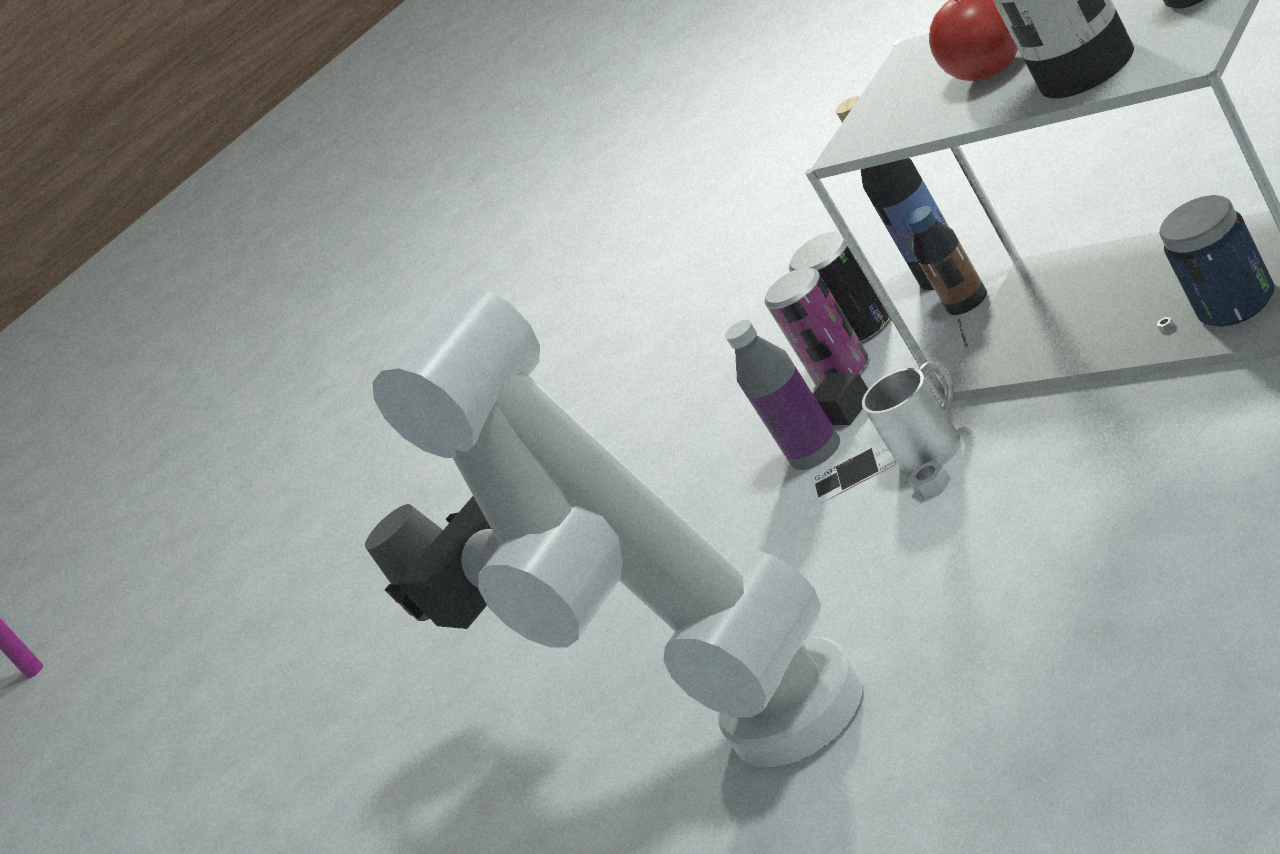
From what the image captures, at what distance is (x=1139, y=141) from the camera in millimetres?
2274

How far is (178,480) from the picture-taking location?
303.5cm

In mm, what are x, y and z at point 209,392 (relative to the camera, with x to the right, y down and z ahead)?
(-687, -55, 3266)

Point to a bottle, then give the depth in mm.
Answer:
(945, 262), 2152 mm

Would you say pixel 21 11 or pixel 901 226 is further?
pixel 21 11

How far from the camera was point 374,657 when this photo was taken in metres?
2.285

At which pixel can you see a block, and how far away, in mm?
[841,397], 2118 mm

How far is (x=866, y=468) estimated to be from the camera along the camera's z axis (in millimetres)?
2044

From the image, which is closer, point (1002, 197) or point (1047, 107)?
point (1047, 107)

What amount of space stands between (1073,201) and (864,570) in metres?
0.575

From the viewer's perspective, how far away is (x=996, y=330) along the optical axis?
6.883 ft

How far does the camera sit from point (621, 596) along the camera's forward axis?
210.5 cm

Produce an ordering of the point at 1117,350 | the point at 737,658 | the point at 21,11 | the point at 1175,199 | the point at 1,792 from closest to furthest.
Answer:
the point at 737,658 < the point at 1117,350 < the point at 1175,199 < the point at 1,792 < the point at 21,11

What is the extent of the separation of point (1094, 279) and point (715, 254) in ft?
2.228

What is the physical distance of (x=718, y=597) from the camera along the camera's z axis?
5.585 feet

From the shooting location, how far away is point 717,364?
2397 mm

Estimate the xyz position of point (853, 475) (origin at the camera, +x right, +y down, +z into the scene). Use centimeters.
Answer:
(21.4, 4.9, 204.7)

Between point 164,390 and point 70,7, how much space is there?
1.230m

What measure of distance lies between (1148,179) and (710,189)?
0.771 metres
